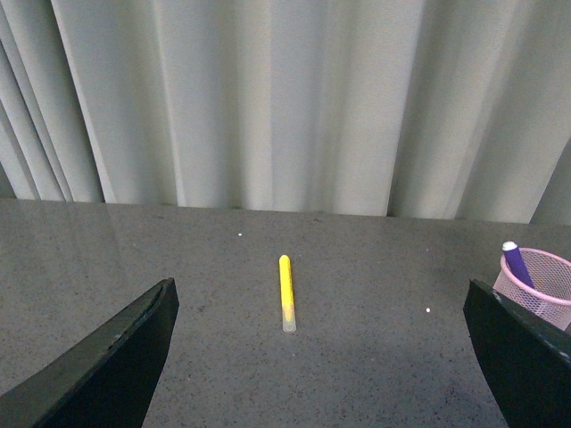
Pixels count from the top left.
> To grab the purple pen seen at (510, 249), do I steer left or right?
right
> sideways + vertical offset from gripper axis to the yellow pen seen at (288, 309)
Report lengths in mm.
4 left, then 252 down
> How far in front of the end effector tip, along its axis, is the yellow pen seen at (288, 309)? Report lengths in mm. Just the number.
252
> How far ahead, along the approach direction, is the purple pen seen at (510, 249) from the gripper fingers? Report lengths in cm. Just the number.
24.7
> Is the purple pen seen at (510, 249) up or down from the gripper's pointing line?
down
